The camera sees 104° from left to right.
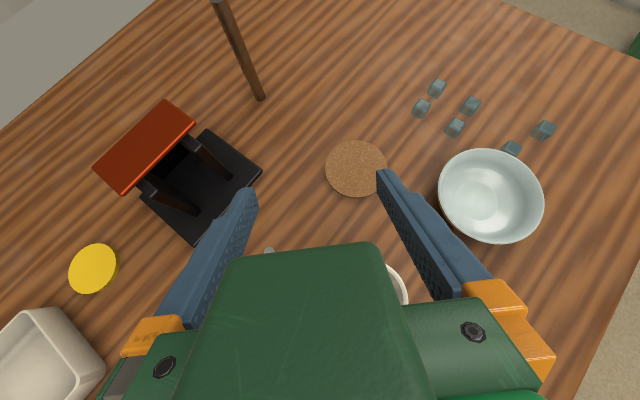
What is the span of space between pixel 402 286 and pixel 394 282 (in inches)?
0.63

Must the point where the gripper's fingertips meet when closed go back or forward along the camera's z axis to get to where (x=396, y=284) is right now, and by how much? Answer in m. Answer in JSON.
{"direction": "forward", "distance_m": 0.060}

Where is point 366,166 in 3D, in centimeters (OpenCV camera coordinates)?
(6.0, -4.3, 32.3)

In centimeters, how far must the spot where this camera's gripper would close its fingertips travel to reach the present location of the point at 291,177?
16.7

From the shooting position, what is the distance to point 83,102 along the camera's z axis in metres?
0.388

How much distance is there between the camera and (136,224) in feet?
1.069

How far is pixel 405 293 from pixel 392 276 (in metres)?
0.018

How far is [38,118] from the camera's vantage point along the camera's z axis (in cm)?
38.4

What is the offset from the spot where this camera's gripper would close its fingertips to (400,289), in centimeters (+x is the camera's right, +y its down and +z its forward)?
(7.3, 8.6, 5.2)

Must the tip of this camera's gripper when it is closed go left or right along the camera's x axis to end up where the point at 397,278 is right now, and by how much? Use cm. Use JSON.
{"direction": "right", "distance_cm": 7.0}

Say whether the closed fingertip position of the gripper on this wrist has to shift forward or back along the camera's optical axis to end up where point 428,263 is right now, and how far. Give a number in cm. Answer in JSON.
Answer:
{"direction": "back", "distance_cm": 7.8}

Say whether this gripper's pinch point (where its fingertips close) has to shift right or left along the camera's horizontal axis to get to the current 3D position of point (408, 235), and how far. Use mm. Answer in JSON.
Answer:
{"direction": "right", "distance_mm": 41}

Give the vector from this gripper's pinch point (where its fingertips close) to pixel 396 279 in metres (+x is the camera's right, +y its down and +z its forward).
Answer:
(0.070, 0.077, 0.051)

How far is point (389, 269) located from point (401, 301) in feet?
0.098

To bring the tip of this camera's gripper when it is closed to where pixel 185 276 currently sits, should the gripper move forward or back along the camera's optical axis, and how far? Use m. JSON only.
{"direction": "back", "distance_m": 0.073}

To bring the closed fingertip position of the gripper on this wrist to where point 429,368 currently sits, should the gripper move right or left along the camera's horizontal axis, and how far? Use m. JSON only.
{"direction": "right", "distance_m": 0.024}

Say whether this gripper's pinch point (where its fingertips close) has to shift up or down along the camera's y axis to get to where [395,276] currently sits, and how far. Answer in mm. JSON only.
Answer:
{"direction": "down", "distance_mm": 74}

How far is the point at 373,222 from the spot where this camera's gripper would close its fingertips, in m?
0.158

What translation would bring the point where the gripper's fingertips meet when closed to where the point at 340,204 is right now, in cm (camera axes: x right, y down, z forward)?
(2.9, 1.3, 14.8)

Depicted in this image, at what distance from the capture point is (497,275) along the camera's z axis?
0.924ft
